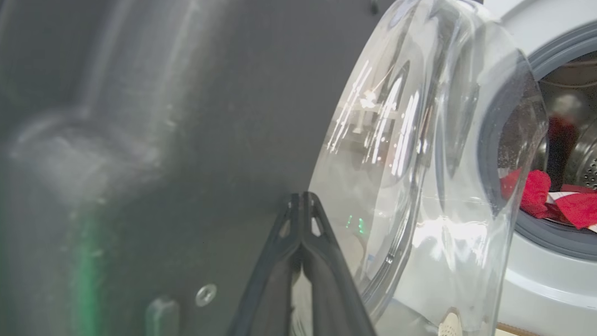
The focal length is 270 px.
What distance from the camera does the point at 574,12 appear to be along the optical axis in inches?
10.74

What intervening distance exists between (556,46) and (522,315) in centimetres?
42.6

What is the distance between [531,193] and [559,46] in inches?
9.21

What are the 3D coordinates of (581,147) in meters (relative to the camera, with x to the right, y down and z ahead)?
(0.615, -0.042, 0.538)

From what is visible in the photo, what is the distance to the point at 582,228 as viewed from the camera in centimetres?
39.2

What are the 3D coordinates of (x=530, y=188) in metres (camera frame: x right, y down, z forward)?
(0.376, 0.034, 0.415)

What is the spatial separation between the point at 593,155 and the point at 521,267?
349 millimetres

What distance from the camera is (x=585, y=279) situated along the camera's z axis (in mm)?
378

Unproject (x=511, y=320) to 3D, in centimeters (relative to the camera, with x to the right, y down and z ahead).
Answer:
(36.9, 26.6, 45.2)

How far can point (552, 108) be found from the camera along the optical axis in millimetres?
537

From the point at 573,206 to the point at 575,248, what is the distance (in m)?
0.07

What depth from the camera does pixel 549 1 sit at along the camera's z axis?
0.925ft

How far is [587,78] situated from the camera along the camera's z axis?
1.564 feet

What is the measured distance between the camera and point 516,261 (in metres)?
0.43

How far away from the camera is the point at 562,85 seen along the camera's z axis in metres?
0.51

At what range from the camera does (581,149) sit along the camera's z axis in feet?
1.76
